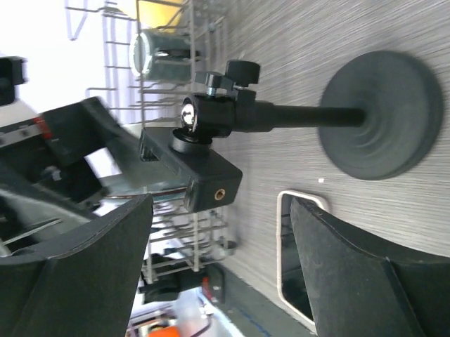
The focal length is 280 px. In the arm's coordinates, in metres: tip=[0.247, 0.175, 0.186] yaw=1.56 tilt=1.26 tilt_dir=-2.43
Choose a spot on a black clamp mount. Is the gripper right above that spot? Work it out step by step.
Black clamp mount: at (377, 119)
Where the gripper would land: (409, 184)
Gap right in the picture ≈ -0.018 m
Gap up in the picture ≈ 0.054 m
Picture right, in the arm's axes = (cos(yaw), sin(yaw)) = (cos(1.56), sin(1.56)) = (0.011, 1.000)
Picture up, in the arm's axes = (-sin(yaw), cos(yaw)) = (-1.000, 0.011)
Move = gap right * picture right + gap up * picture up = -0.018 * (0.011, 1.000) + 0.054 * (-1.000, 0.011) = (-0.054, -0.017) m
Goal = tip + move = (0.247, 0.175) + (-0.054, -0.017) = (0.193, 0.158) m
Distance to move = sqrt((-0.054)^2 + (-0.017)^2) = 0.057 m
Lined up (within 0.02 m)? 0.057 >= 0.02, so no
